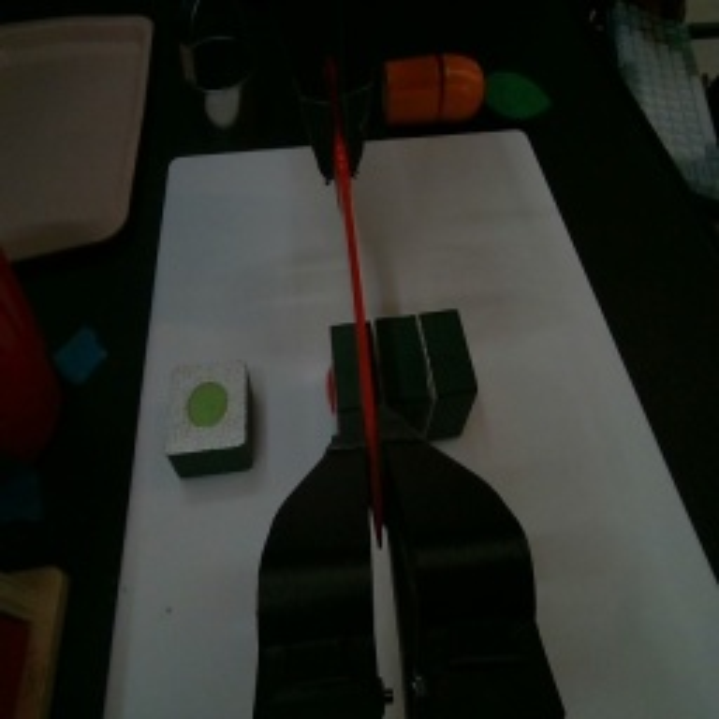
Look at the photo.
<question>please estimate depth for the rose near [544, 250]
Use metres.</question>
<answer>Not in view.</answer>
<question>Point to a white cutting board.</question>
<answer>[254, 285]</answer>
